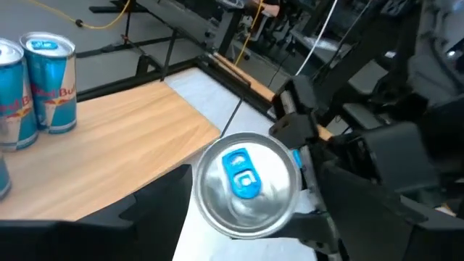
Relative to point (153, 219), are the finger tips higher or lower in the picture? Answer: higher
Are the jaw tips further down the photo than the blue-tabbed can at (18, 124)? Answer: yes
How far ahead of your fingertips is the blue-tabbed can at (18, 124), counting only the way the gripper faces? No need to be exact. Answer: 18cm
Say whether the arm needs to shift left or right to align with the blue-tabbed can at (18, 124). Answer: left
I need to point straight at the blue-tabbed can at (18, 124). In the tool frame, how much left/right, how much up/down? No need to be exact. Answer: left 28cm and down 3cm
